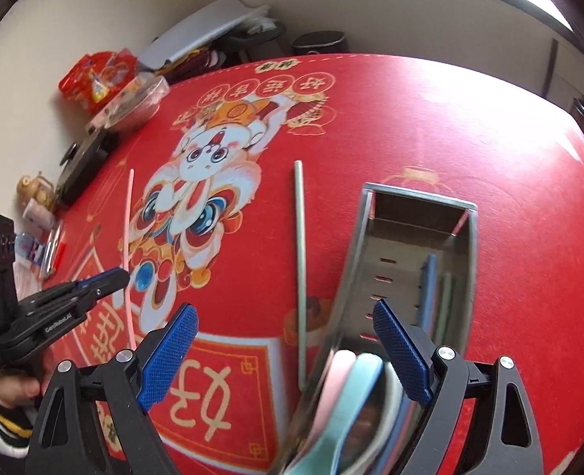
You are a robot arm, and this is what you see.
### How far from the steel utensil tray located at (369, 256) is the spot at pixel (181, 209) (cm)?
23.0 centimeters or so.

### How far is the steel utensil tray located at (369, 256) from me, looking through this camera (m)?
Its depth is about 0.195 meters.

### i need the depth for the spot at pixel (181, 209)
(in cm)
Estimated at 28.3 centimeters.

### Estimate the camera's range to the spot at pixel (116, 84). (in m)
I'd estimate 0.505 meters.

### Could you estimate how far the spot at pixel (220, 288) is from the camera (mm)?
It's roughly 218 millimeters from the lens.

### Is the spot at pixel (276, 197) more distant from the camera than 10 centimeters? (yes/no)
yes

